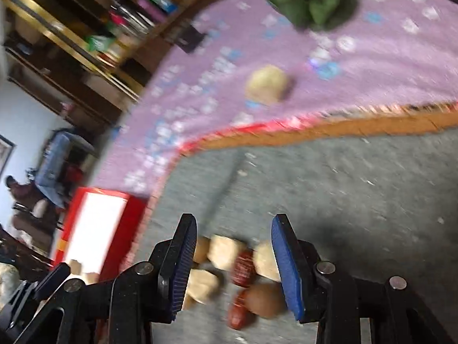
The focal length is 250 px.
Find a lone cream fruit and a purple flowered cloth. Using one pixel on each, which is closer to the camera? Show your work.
Lone cream fruit: pixel (268, 84), depth ≈ 23.1 cm
Purple flowered cloth: pixel (407, 56), depth ≈ 16.4 cm
Comparison: 16.4 < 23.1
Closer: purple flowered cloth
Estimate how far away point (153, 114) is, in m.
0.47
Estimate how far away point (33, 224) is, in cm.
303.4
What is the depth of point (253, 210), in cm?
19.5
